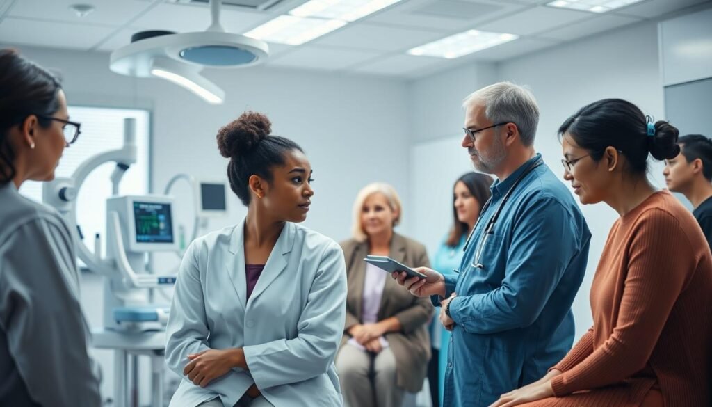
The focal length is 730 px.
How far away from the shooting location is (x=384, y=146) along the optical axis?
6.44 metres

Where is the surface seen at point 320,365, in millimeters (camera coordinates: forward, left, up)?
(2080, 100, -462)

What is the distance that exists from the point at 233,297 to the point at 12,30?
3.41m

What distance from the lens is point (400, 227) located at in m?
6.40

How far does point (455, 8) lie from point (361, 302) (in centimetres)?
181

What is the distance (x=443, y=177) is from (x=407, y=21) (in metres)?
1.76

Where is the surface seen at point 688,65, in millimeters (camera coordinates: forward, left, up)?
(3998, -1822, 758)

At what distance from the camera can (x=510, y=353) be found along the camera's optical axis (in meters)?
1.99

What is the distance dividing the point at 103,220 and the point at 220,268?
11.2 feet

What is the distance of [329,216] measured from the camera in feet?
20.1

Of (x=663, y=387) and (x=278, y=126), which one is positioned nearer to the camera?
(x=663, y=387)

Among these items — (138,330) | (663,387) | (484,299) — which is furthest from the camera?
(138,330)

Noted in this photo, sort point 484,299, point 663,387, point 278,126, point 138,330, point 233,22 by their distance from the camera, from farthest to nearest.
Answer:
point 278,126
point 233,22
point 138,330
point 484,299
point 663,387

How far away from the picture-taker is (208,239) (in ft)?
7.34

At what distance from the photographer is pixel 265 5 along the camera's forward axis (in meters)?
4.16

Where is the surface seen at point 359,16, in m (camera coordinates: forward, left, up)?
(4.48, -0.02, 1.15)

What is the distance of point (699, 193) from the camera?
338 centimetres

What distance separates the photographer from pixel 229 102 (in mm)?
5766

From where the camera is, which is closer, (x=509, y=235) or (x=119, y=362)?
(x=509, y=235)

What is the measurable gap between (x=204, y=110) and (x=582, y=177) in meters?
4.27

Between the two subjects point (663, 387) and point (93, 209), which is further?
point (93, 209)

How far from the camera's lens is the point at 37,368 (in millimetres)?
1283

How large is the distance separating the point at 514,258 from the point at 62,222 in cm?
114
